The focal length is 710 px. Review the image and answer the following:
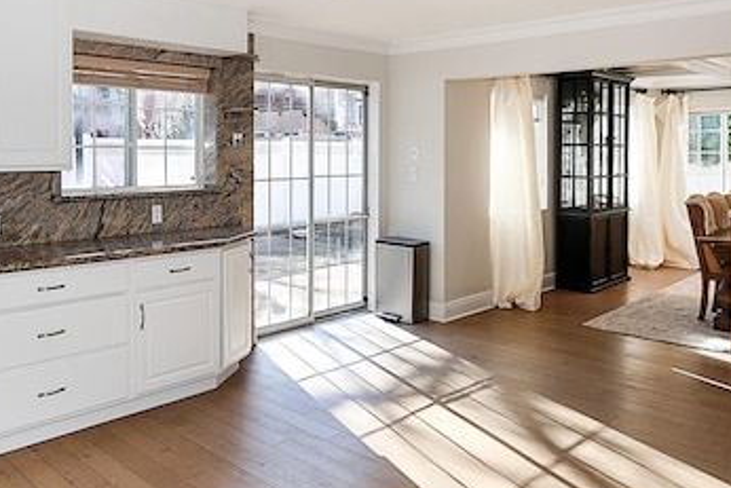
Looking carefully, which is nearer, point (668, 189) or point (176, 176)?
point (176, 176)

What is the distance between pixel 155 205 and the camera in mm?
4601

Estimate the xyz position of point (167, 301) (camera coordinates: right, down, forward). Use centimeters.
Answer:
(-113, 32, 398)

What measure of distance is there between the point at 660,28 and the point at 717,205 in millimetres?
3022

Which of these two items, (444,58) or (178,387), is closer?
(178,387)

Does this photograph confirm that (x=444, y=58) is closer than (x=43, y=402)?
No

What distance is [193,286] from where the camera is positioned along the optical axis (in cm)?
413

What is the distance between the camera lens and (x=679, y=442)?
3.86m

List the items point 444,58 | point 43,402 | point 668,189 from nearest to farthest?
point 43,402
point 444,58
point 668,189

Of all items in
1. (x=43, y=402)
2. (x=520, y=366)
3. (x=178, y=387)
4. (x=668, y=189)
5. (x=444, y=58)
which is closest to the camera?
(x=43, y=402)

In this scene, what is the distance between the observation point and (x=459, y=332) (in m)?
5.94

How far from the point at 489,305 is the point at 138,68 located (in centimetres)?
401

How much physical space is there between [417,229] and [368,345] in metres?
1.36

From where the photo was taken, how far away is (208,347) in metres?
4.25

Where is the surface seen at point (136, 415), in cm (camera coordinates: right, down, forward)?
(-128, 95, 389)

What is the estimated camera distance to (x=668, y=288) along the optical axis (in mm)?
8161

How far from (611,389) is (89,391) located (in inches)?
123

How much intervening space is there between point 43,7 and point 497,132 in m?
4.38

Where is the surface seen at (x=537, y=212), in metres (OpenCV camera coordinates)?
(1.59, -0.31, 6.95)

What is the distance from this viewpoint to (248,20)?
485cm

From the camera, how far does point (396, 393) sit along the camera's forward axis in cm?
440

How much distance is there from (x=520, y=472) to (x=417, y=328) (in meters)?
2.68

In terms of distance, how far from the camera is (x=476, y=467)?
3.42 m
